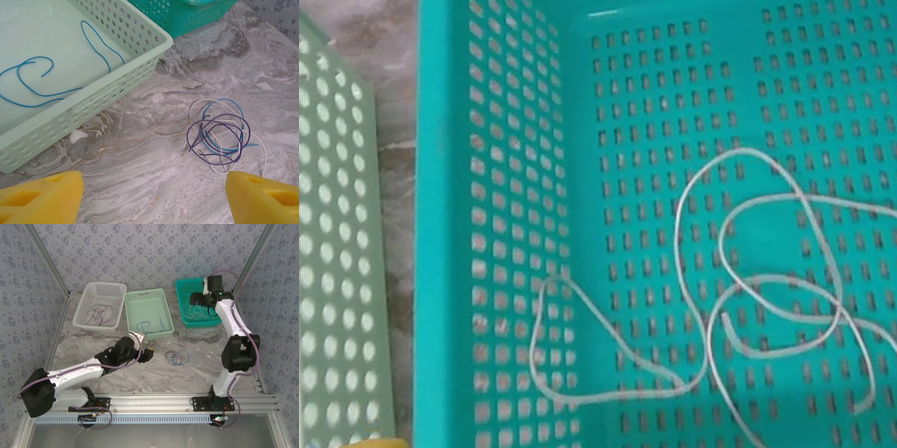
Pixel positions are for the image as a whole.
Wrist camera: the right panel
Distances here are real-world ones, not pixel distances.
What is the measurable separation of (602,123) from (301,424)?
199 mm

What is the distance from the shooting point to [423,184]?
0.724ft

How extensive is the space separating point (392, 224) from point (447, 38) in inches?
5.48

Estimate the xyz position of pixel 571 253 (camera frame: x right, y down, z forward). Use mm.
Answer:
(-13, 15, 298)

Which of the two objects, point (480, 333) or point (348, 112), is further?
point (348, 112)

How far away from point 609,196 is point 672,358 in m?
0.093

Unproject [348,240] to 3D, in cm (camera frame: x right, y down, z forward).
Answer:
(-12.2, 0.8, 30.1)

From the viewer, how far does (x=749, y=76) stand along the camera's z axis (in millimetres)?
313

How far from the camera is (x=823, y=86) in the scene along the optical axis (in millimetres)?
301

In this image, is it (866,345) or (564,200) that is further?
(564,200)

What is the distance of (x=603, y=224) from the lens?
307mm

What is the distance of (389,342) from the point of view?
1.052ft

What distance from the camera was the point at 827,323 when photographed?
266 mm

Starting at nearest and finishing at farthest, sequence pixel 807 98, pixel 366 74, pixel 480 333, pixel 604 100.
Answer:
pixel 480 333 → pixel 807 98 → pixel 604 100 → pixel 366 74

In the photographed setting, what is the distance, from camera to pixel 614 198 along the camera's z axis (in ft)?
1.017

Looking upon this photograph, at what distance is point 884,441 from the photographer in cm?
24.8

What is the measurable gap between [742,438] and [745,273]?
79mm
